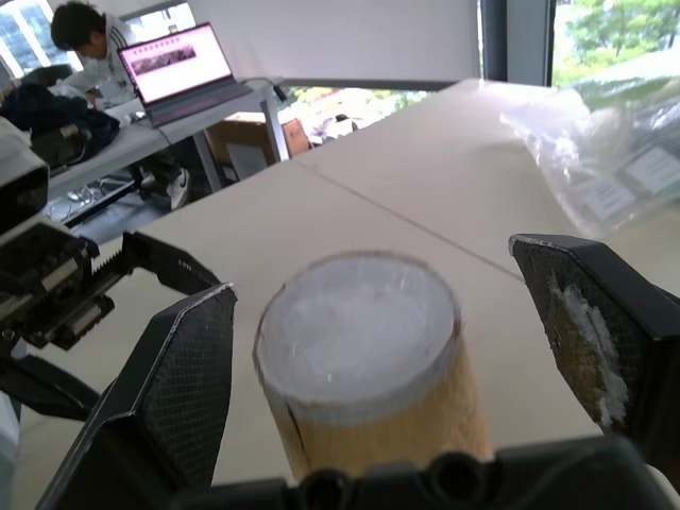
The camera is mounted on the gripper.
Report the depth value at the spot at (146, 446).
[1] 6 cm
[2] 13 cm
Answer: 1
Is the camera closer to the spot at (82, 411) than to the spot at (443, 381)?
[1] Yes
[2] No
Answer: 2
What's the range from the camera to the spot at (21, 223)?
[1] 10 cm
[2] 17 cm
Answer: 2
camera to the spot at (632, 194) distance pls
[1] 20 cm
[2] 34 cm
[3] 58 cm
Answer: 2
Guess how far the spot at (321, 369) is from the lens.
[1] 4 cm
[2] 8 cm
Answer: 2
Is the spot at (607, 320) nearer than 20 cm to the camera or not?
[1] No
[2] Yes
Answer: 2
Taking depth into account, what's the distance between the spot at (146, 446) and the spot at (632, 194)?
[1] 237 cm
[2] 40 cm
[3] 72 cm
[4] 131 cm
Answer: 2
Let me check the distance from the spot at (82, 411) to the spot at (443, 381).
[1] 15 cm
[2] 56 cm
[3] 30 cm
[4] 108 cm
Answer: 1
